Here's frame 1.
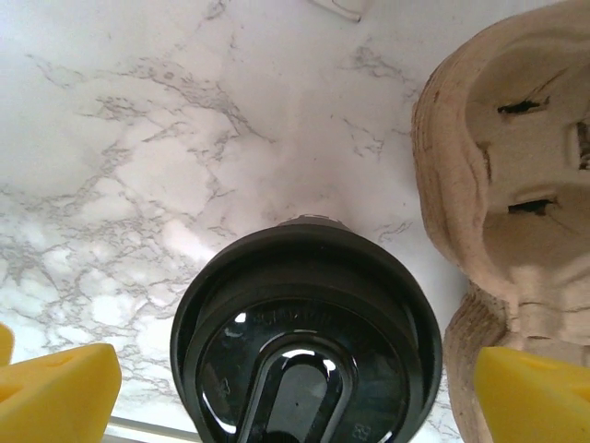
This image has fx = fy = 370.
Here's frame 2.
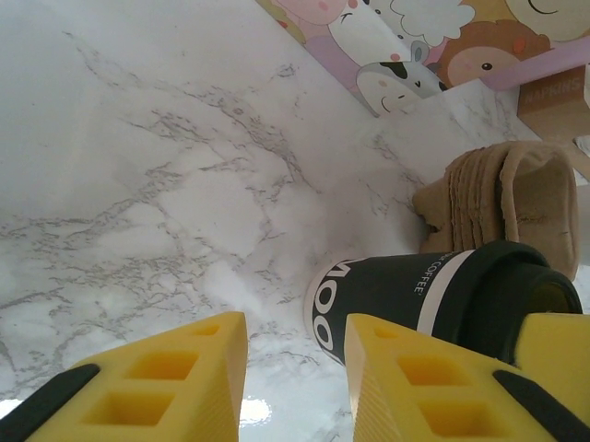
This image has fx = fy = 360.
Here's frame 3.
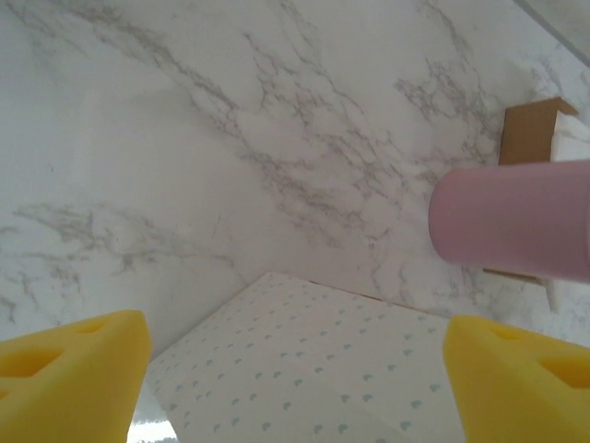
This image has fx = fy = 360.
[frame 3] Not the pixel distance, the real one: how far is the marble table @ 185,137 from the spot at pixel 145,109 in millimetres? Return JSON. {"value_mm": 29}
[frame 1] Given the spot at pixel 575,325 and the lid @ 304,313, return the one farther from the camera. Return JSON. {"value": "spot at pixel 575,325"}
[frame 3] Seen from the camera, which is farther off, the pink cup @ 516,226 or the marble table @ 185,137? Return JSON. {"value": "pink cup"}
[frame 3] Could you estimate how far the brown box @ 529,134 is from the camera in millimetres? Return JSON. {"value_mm": 407}
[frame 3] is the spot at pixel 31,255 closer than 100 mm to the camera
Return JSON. {"value": false}
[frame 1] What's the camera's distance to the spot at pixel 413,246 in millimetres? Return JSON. {"value_mm": 218}
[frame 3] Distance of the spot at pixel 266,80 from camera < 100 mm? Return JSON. {"value": false}
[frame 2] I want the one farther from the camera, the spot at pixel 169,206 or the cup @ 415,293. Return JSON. {"value": "spot at pixel 169,206"}
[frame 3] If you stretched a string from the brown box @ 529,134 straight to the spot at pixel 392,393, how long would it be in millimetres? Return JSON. {"value_mm": 401}
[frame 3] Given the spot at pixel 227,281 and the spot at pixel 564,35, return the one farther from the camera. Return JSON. {"value": "spot at pixel 564,35"}
